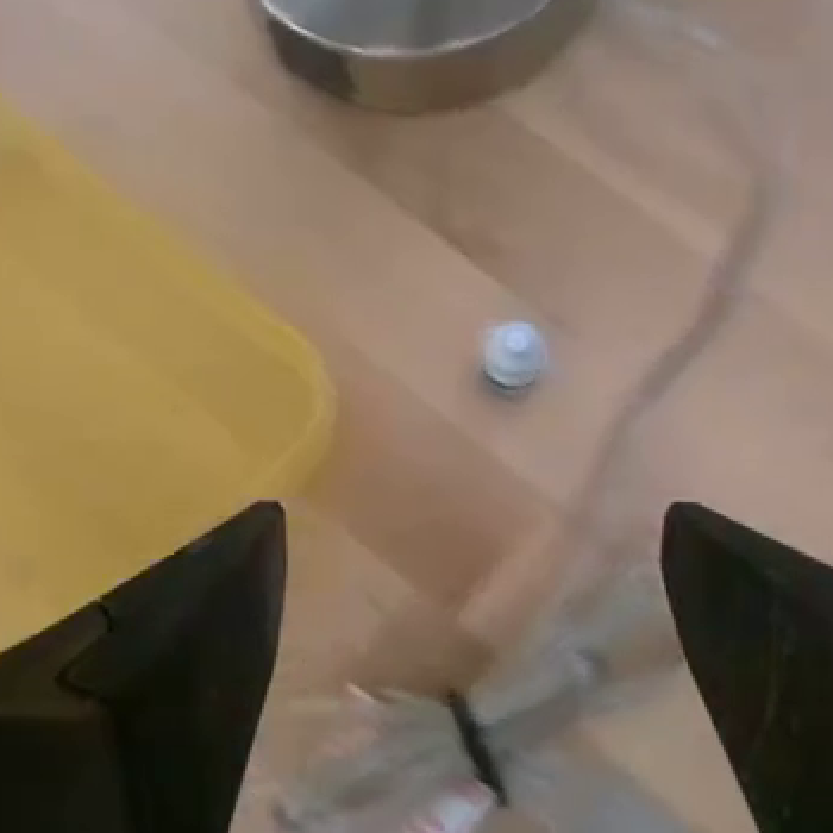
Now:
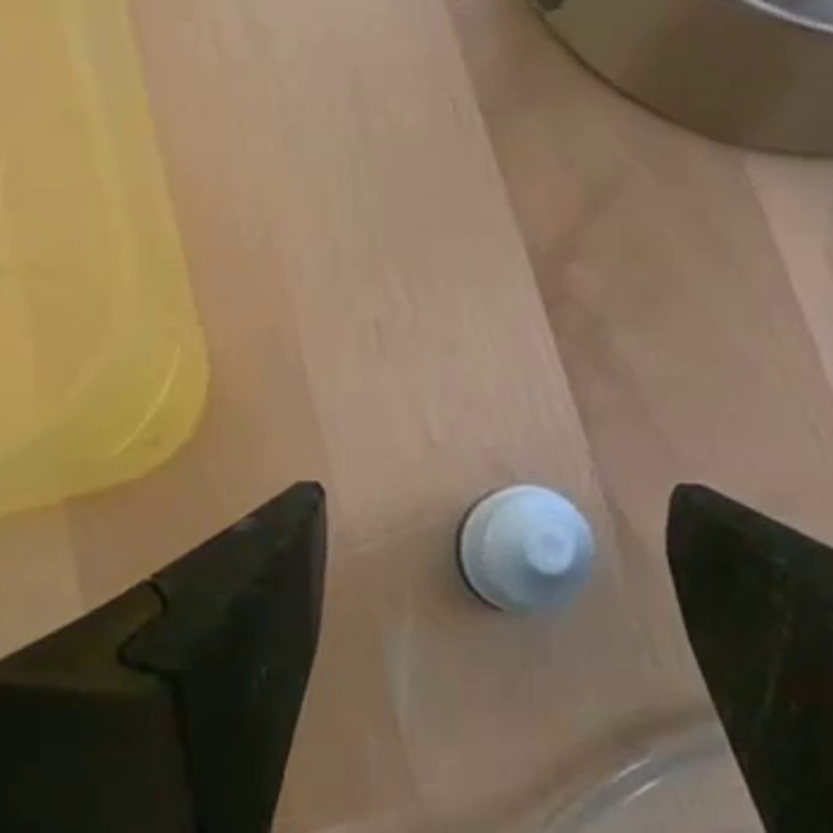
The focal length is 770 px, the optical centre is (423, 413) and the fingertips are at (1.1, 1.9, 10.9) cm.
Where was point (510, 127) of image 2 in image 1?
[374, 169]
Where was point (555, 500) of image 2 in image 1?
[515, 326]
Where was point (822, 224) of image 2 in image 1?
[554, 109]
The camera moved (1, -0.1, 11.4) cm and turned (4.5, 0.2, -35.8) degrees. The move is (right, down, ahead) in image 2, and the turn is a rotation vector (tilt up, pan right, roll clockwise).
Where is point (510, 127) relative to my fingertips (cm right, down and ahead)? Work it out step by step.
Match in image 1: (374, 169)
Lens distortion: small
With the camera's turn undone = (374, 169) rotated by (-4.5, -0.2, 35.8) degrees = (503, 247)
Disparity in y = 247 - 127 = 120 px
Pixels from centre = 247 - 413 = -166 px
Depth = (focal length * move down - pixels from centre * move ahead) / disparity = (770 * (-0.1) - (-166) * 11.4) / 120 = (-77 - (-1892.4)) / 120 = 1815.4 / 120 = 15.1 cm
Right of the camera = (x - centre x) * depth / focal length = (510 - 423) * 15.1 / 770 = 1.7 cm
Down from the camera = (y - centre y) * depth / focal length = (127 - 413) * 15.1 / 770 = -5.6 cm
From the fingertips = (right, down, depth) - fingertips = (1.7, -5.6, 15.1) - (1.1, 1.9, 10.9) = (0.6, -7.5, 4.2) cm
Would the fingertips close on that exact spot? no
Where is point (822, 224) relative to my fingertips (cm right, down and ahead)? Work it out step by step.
Match in image 1: (554, 109)
Lens distortion: small
With the camera's turn undone = (554, 109) rotated by (-4.5, -0.2, 35.8) degrees = (680, 302)
Disparity in x = 680 - 822 = -142 px
Pixels from centre = 680 - 423 = 257 px
Depth = (focal length * move right - pixels from centre * move ahead) / disparity = (770 * 1 - 257 * 11.4) / (-142) = (770 - 2929.8) / (-142) = -2159.8 / (-142) = 15.2 cm
Right of the camera = (x - centre x) * depth / focal length = (822 - 423) * 15.2 / 770 = 7.9 cm
Down from the camera = (y - centre y) * depth / focal length = (224 - 413) * 15.2 / 770 = -3.7 cm
From the fingertips = (right, down, depth) - fingertips = (7.9, -3.7, 15.2) - (1.1, 1.9, 10.9) = (6.8, -5.6, 4.3) cm
Would the fingertips close on that exact spot? no
